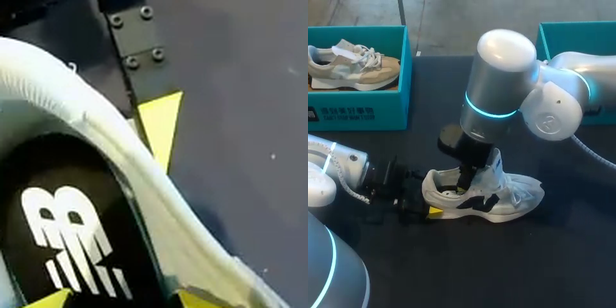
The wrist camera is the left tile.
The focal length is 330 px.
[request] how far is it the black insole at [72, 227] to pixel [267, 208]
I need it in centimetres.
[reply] 11.6 cm
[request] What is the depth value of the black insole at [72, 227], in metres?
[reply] 0.103 m
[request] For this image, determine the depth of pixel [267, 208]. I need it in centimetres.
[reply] 17.5 cm
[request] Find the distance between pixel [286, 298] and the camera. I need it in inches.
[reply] 6.4 in
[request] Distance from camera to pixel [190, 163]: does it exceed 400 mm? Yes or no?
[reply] no
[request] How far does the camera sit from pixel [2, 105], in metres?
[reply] 0.085 m
